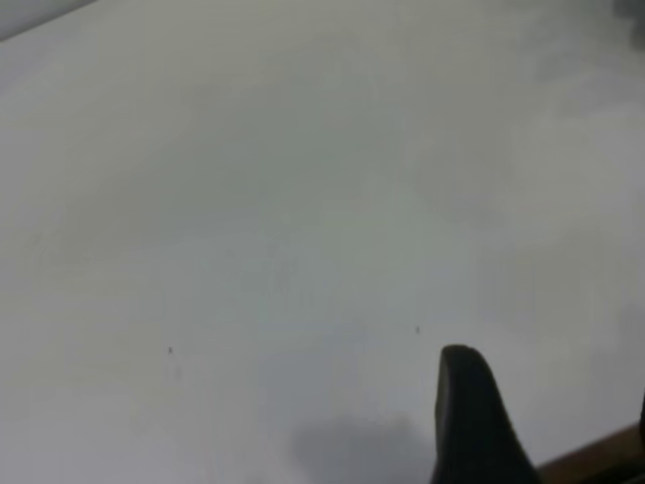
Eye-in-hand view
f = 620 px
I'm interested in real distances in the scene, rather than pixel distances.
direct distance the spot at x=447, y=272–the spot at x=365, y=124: 15.9 cm
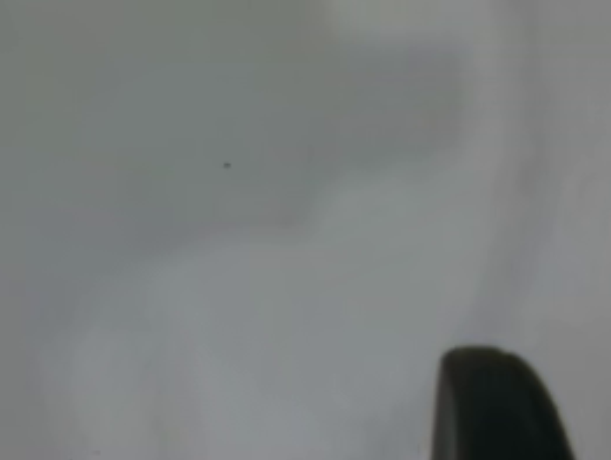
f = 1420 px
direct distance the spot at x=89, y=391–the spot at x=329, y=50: 8.9 cm
